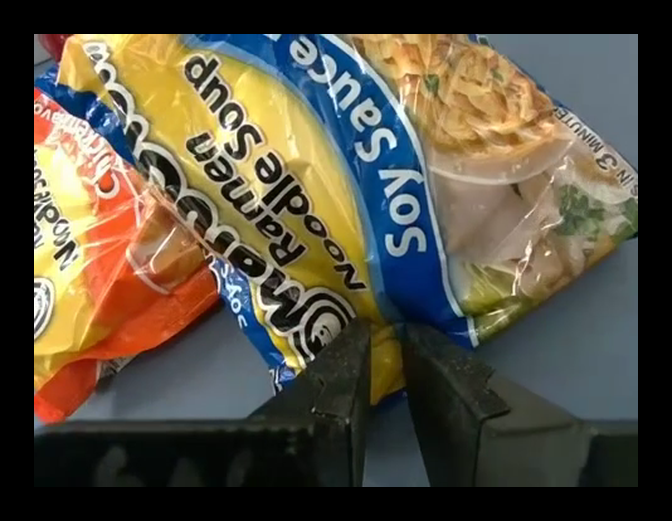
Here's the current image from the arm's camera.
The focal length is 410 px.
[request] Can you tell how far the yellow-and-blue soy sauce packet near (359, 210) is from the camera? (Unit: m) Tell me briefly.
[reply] 0.088 m, roughly.
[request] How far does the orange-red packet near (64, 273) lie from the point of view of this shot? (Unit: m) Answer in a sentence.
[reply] The camera is 0.118 m from the orange-red packet near (64, 273).
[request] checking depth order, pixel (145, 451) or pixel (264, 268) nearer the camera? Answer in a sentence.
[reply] Pixel (145, 451) is nearer the lens.
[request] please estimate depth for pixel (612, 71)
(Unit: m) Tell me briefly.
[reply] Roughly 0.131 m from the viewpoint.
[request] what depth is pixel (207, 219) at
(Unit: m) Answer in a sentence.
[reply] I'd say 0.093 m.
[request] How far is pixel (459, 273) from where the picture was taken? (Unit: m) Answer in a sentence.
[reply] I'd say 0.091 m.
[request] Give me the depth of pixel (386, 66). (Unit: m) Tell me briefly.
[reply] About 0.091 m.
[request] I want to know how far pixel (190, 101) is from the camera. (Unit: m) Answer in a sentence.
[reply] I'd say 0.093 m.
